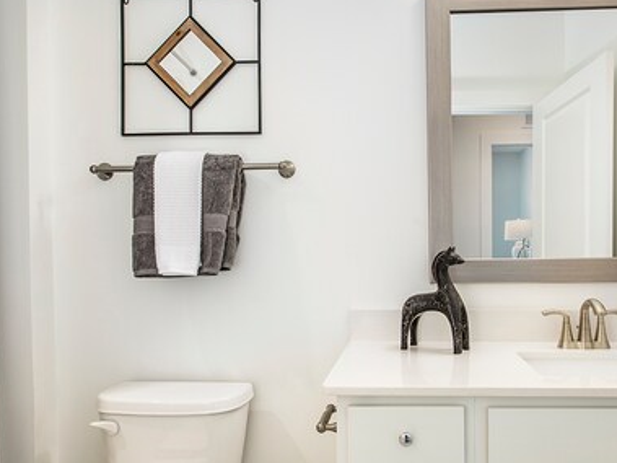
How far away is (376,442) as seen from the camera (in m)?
1.16

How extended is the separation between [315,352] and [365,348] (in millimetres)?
193

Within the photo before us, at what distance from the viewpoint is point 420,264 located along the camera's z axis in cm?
167

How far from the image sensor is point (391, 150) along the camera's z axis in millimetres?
1694

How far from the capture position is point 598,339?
151 centimetres

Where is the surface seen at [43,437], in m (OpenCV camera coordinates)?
(-0.77, 0.60, 1.74)

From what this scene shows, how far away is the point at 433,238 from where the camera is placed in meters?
1.65

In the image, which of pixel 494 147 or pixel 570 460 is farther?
pixel 494 147

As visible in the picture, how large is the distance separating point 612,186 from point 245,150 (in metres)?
1.07

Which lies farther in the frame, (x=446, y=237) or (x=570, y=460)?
(x=446, y=237)

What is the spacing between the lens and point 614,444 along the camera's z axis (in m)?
1.09

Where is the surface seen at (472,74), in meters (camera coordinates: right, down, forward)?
(0.48, -0.45, 1.64)

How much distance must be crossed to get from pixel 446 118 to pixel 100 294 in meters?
1.16

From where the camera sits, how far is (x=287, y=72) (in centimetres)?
174

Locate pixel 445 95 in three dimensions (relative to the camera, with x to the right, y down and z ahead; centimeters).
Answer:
(40, -39, 164)

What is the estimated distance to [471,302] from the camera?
1.64 m

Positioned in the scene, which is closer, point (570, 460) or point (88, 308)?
point (570, 460)

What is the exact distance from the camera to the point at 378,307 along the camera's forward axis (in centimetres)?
169

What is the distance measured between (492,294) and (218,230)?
0.80 metres

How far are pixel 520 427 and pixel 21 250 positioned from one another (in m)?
1.41

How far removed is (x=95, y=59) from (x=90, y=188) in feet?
1.27
